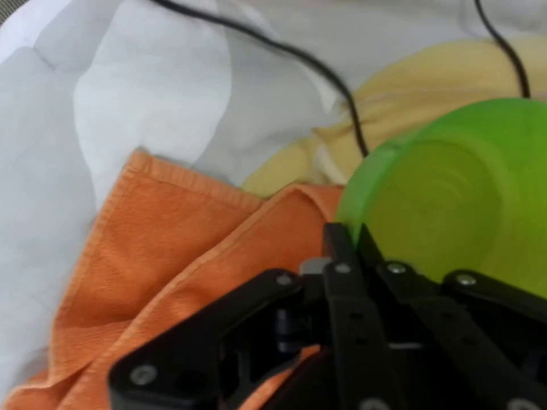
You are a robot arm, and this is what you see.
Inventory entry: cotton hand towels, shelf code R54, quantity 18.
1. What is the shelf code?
R54
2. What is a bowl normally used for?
Holding food
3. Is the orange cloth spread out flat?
No, it's lying folded and rumpled.
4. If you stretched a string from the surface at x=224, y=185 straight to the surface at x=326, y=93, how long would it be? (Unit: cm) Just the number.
9.8
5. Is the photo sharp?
No, it looks soft and somewhat blurry.
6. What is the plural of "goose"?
Geese
